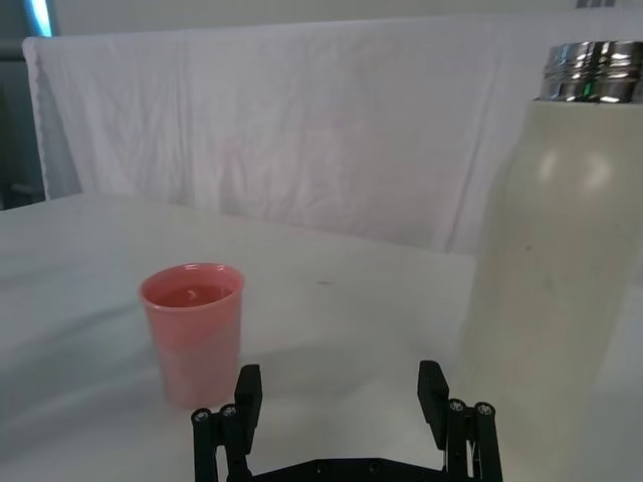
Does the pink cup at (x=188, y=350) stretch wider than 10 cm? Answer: nope
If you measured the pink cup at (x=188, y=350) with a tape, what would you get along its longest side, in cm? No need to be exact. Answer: 10 cm
